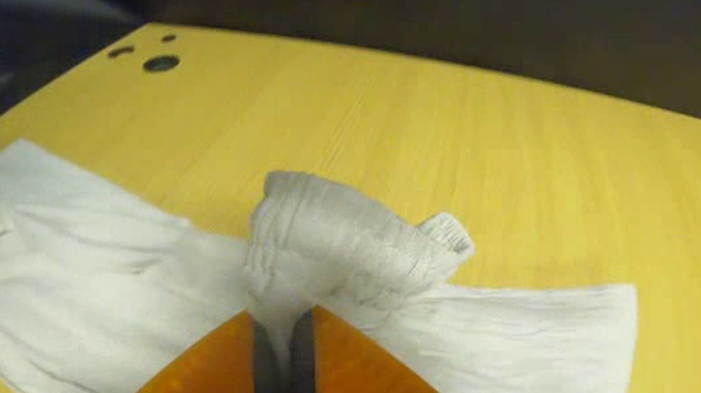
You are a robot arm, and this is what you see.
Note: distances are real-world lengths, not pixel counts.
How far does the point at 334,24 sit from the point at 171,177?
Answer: 331 millimeters.
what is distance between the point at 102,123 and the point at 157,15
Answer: 275 millimeters.
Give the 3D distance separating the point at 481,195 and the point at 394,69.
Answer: 261 millimeters.
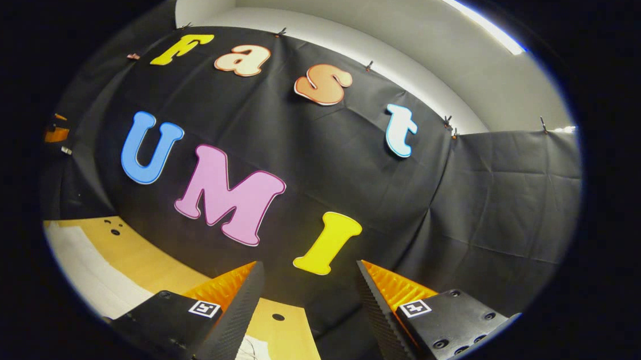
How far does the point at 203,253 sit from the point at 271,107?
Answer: 704 millimeters.
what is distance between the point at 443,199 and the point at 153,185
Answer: 1223 millimeters.
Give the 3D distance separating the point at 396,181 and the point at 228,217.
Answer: 641 millimeters.
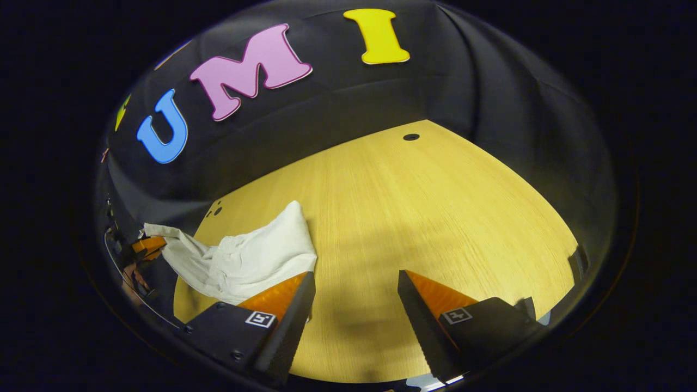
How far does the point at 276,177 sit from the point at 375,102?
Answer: 483 millimeters.
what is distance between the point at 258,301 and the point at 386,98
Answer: 644 millimeters.
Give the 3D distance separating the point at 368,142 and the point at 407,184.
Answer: 310 millimeters.
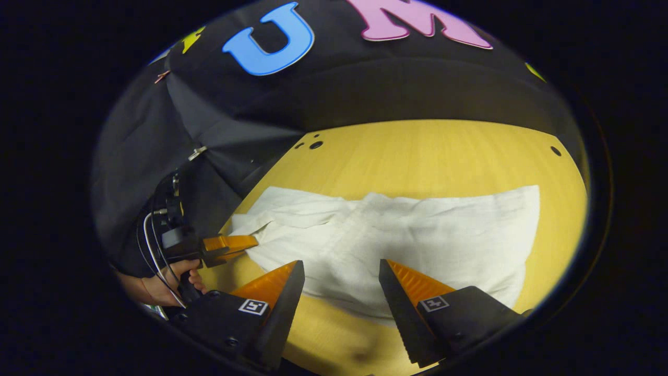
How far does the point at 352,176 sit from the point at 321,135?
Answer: 351 millimeters.
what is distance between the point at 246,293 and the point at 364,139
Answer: 528 millimeters.
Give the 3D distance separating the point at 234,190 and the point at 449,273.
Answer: 978 millimeters.
